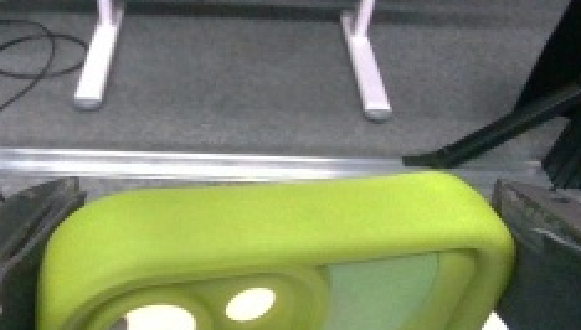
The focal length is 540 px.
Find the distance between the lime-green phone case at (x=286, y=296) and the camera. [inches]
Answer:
3.1 inches
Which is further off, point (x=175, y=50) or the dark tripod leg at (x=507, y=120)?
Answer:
point (x=175, y=50)
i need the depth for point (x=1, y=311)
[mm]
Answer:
64 millimeters
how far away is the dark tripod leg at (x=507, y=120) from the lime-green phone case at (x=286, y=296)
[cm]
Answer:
128.9 centimeters
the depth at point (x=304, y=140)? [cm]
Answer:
137.9 centimeters
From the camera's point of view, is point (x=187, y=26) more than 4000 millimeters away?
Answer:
no
